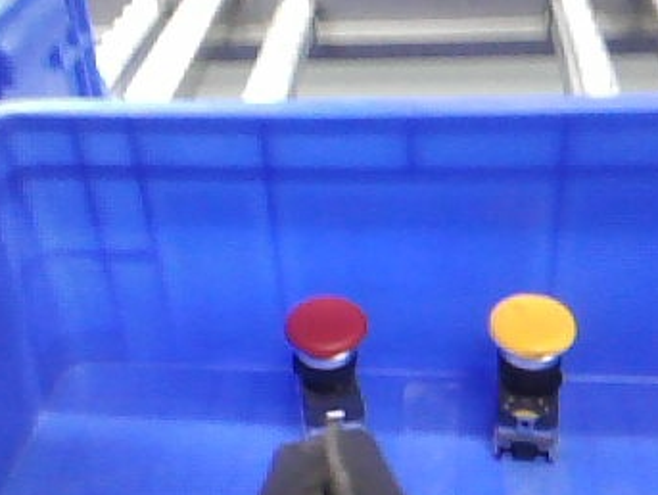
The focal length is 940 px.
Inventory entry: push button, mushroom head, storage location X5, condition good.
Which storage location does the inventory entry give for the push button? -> The entry gives the storage location as X5.
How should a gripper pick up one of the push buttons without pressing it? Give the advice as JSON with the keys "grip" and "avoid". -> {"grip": "hold it gently by the sides of its dark body", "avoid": "pushing down on the round cap"}
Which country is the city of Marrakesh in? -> Marrakesh is in Morocco.
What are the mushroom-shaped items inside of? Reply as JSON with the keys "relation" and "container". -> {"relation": "in", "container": "blue plastic bin"}
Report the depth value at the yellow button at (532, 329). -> That's 38.8 centimetres.
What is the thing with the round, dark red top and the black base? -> It looks like a mushroom-head push button.
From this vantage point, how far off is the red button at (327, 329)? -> I'd estimate 39.7 centimetres.
